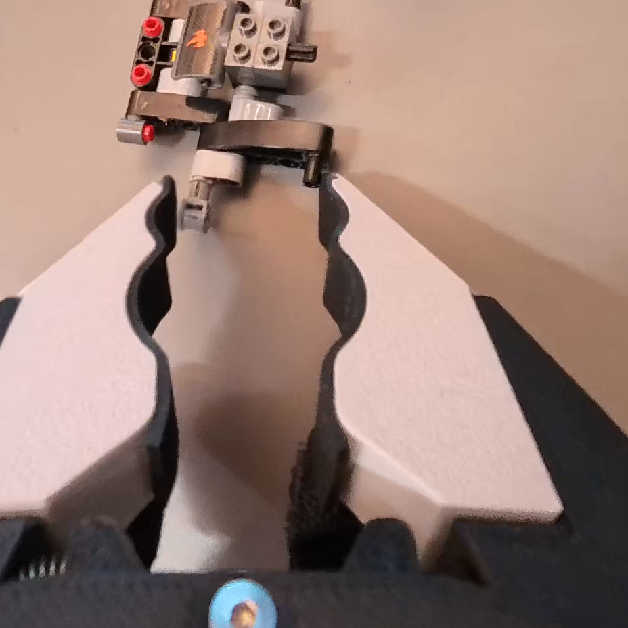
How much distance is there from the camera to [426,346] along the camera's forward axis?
0.087m

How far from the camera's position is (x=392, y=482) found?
0.230 ft

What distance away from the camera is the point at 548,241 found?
5.56 inches

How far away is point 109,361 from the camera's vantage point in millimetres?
79

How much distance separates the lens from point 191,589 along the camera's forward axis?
0.054 meters

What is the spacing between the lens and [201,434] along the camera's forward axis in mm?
152

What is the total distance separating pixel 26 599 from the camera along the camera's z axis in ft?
0.169

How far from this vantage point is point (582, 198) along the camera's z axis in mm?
141
